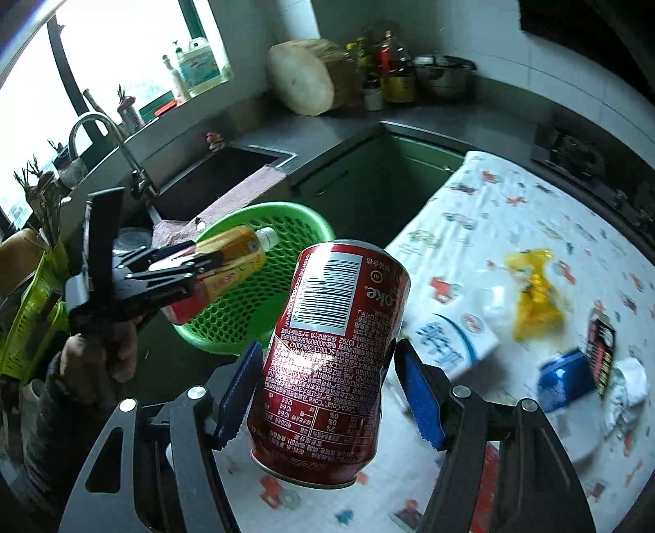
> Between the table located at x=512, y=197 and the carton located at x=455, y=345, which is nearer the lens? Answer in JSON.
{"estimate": "carton"}
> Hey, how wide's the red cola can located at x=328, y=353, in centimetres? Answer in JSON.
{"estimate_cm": 5.0}
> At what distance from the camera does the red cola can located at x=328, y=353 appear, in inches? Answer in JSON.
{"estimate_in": 3.6}
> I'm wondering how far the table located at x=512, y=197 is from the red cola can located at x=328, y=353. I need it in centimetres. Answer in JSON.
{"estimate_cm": 44.7}
